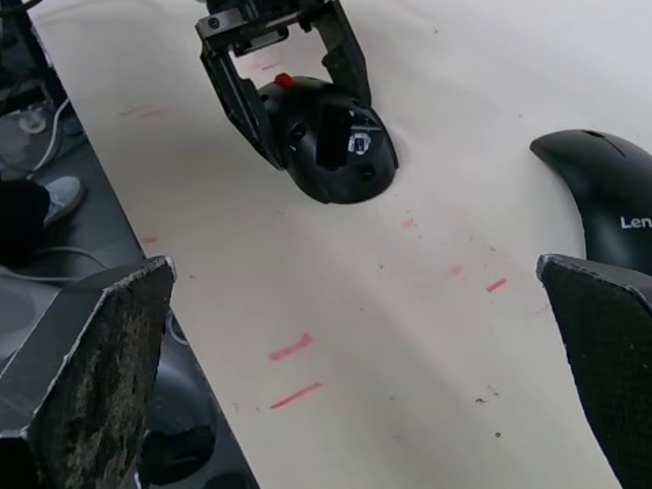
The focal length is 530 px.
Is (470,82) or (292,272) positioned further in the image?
(470,82)

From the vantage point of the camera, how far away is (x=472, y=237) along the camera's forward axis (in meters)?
0.270

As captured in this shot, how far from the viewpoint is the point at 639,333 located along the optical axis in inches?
2.97

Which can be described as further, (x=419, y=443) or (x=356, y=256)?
(x=356, y=256)

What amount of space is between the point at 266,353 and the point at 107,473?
15.8 cm

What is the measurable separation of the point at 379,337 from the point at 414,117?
160 millimetres

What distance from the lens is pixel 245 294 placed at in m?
0.247

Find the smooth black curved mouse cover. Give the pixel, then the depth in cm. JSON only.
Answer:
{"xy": [624, 200], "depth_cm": 25.2}

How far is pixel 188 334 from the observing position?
0.234 m

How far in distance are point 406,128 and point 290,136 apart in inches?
3.13

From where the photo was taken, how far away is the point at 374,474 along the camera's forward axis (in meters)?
0.194

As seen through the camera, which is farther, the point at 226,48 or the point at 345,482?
the point at 226,48

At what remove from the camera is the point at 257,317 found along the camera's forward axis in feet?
0.785

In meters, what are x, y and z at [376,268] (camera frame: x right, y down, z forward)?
(0.024, 0.011, 0.257)

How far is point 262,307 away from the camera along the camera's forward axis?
0.242m

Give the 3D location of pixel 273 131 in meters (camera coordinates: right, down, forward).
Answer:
(-0.029, -0.062, 0.295)

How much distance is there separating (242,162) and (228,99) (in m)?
0.037

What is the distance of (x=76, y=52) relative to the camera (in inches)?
15.46
